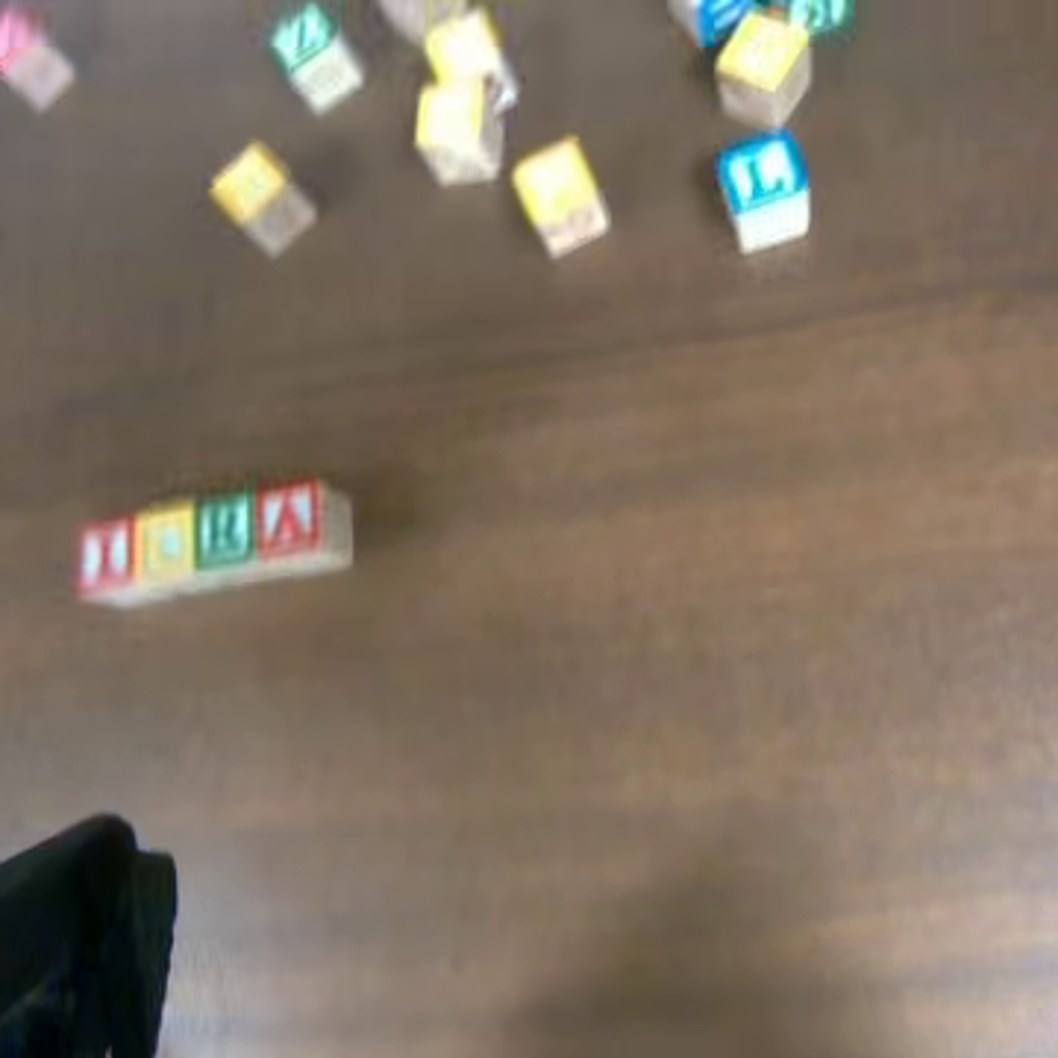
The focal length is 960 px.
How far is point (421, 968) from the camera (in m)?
0.378
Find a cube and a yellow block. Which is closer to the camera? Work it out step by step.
Cube: at (768, 54), depth ≈ 41.8 cm
Yellow block: at (251, 180), depth ≈ 46.2 cm
Depths: 41.8 < 46.2
Closer: cube
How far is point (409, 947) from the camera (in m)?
0.381
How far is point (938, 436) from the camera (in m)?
0.387
